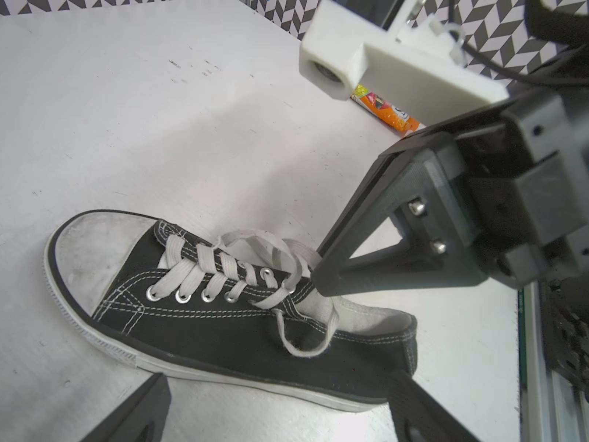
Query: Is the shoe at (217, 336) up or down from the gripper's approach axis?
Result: down
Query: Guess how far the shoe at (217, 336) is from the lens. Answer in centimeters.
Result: 16.5 cm
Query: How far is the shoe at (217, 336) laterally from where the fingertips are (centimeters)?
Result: left: 3.0 cm
